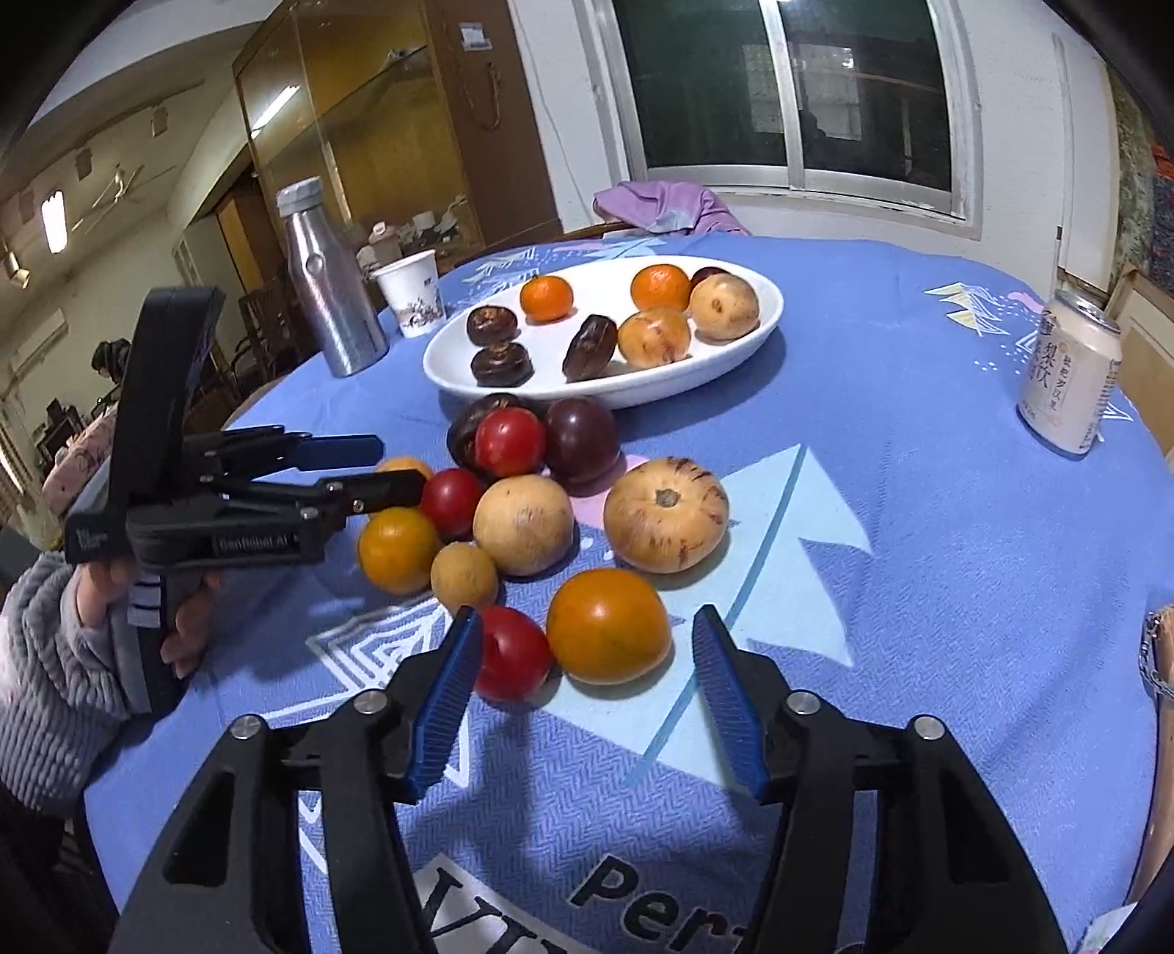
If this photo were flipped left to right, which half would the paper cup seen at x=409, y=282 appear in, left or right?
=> right
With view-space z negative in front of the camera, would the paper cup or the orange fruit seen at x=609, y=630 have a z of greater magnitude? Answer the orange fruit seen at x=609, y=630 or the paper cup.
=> the paper cup
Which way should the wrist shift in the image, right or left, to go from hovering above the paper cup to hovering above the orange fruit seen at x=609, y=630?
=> right
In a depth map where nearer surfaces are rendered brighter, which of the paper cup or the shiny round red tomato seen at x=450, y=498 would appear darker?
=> the paper cup
